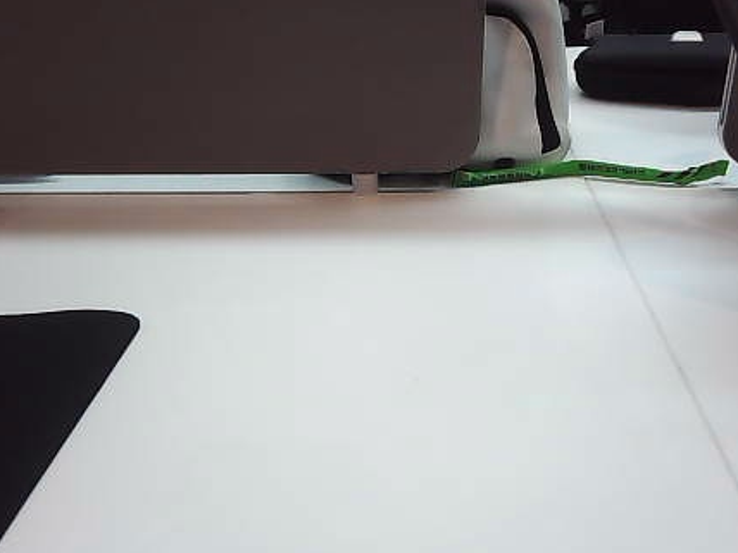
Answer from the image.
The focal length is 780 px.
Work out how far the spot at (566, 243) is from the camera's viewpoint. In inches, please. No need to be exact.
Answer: About 23 in.
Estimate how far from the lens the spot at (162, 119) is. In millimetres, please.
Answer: The depth is 692 mm.
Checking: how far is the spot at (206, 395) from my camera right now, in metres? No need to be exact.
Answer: Its depth is about 0.43 m.
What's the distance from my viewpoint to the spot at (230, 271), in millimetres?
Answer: 573 mm from the camera.
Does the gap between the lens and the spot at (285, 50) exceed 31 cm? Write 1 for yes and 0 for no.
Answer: 1
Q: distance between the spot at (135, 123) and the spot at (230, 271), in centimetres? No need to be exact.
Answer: Roughly 21 cm in a straight line.
